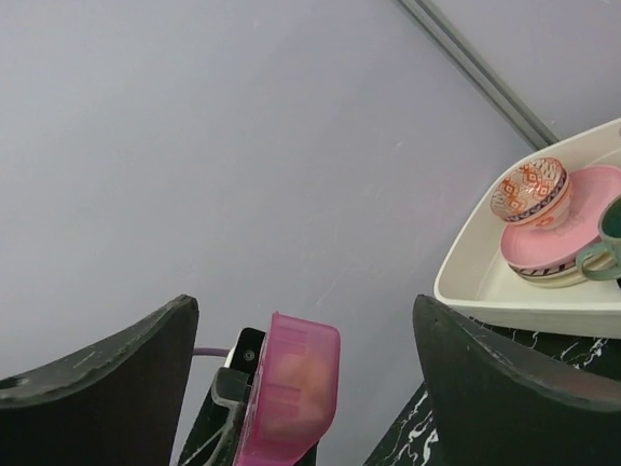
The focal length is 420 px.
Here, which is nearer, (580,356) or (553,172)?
(580,356)

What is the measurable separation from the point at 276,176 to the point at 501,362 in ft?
2.003

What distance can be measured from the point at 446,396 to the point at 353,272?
1.950 ft

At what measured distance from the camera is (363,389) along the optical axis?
713 millimetres

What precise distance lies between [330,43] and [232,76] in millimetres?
172

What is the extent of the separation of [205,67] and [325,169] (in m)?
0.243

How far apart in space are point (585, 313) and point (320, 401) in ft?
1.362

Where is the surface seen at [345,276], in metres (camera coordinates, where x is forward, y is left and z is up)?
(0.706, -0.058, -0.073)

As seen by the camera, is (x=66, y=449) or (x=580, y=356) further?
(x=580, y=356)

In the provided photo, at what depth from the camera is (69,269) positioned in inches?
24.01

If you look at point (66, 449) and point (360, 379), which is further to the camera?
point (360, 379)

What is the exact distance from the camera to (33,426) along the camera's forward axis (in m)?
0.065

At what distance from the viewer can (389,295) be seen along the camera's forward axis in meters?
0.724

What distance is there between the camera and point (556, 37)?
2.015ft

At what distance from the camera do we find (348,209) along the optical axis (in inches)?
27.87

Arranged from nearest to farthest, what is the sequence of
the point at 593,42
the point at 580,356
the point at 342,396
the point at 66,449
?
the point at 66,449, the point at 580,356, the point at 593,42, the point at 342,396

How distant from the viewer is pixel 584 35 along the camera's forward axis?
584mm

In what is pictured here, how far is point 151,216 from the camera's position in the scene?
0.636 metres

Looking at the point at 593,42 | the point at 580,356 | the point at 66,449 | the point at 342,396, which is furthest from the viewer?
the point at 342,396

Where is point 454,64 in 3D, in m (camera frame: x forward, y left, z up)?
(0.749, -0.254, 0.297)

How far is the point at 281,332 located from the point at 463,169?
0.699 meters

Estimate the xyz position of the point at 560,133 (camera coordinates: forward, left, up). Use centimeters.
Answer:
(76.3, -45.2, 18.0)

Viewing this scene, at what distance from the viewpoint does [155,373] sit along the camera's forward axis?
0.354 feet
